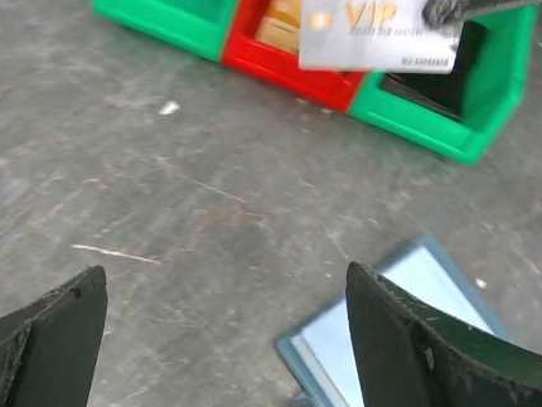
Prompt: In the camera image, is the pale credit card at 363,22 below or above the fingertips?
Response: In the camera image, the pale credit card at 363,22 is above the fingertips.

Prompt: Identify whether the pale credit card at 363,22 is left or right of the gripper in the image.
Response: From what I can see, right.

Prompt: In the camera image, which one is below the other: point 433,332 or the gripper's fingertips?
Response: Point 433,332 appears below the gripper's fingertips in the camera image.

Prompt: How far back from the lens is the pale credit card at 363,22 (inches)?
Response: The depth is 10.4 inches.

